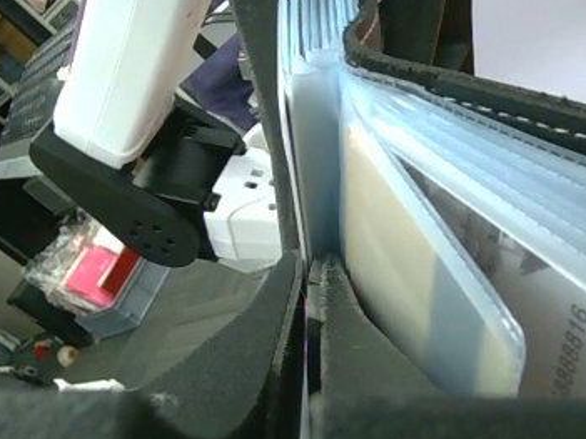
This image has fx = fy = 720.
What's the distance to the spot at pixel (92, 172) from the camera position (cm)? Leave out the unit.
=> 44.2
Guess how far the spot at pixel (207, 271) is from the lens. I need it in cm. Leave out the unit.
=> 338.7
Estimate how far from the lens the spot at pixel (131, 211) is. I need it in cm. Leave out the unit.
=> 45.8
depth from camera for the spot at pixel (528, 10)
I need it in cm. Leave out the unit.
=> 64.5
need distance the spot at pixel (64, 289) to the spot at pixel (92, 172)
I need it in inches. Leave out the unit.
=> 129.2
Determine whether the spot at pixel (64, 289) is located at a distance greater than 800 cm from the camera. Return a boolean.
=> False
